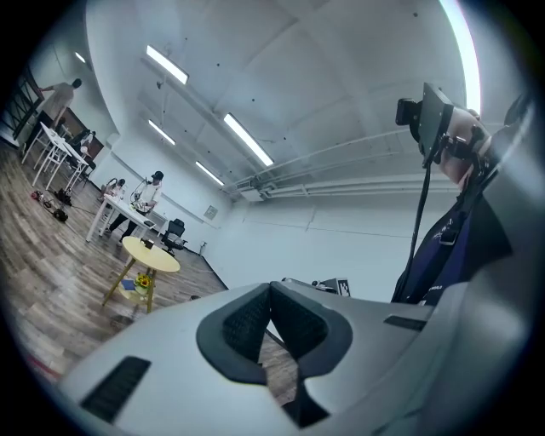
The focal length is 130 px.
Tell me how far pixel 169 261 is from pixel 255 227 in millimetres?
3345

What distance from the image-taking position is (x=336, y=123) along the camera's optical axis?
2.301 m

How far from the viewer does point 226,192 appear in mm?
6414

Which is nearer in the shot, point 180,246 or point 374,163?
point 374,163

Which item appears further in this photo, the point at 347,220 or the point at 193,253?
the point at 193,253

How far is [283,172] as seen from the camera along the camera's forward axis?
416.7cm

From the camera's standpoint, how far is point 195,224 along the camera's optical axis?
19.117 feet

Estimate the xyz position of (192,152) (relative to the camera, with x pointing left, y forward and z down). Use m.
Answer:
(3.779, 4.974, -2.932)

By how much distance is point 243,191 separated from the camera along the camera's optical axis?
15.908 ft

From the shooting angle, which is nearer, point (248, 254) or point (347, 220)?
point (347, 220)

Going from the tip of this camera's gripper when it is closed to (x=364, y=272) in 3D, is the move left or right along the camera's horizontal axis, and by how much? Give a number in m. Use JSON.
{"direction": "right", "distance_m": 1.521}

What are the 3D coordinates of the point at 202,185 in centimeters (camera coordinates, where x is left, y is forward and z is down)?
(368.3, 590.6, -158.2)

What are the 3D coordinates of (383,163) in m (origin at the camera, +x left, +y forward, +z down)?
(-2.562, 2.368, -1.239)

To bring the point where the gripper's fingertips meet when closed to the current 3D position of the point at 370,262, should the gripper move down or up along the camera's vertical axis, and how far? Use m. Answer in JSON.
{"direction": "down", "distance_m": 0.751}

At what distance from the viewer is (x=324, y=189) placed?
268.5cm

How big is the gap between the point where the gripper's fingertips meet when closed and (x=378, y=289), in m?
2.453

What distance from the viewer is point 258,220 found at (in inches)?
181.59

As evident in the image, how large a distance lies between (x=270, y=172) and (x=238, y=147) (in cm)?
131.8

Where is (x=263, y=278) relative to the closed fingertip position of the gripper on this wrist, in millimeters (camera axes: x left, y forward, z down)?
(296, 2949, 1539)

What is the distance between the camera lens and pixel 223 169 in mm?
5073

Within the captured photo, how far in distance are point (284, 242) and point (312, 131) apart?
286.5cm

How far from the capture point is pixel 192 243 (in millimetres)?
5751

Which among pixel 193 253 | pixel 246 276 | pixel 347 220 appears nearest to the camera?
pixel 347 220

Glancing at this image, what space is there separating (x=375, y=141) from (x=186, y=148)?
6863 mm

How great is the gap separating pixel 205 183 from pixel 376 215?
698.6 centimetres

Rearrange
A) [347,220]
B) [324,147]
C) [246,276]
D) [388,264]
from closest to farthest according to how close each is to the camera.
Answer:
[388,264]
[347,220]
[324,147]
[246,276]

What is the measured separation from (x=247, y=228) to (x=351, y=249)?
3.619m
